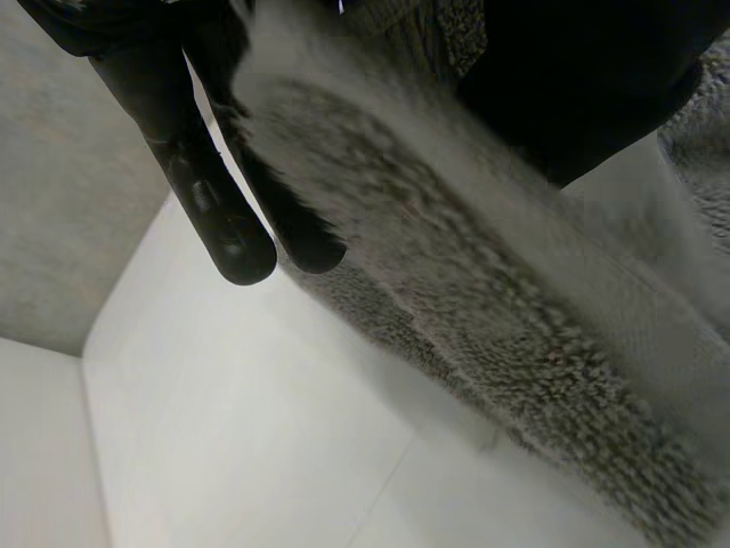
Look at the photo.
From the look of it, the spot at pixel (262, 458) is 25.9 centimeters from the camera.
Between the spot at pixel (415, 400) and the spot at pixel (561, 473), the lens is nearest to the spot at pixel (561, 473).
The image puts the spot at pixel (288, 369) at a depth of 27.5 centimeters.
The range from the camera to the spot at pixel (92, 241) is 58.5 centimeters.
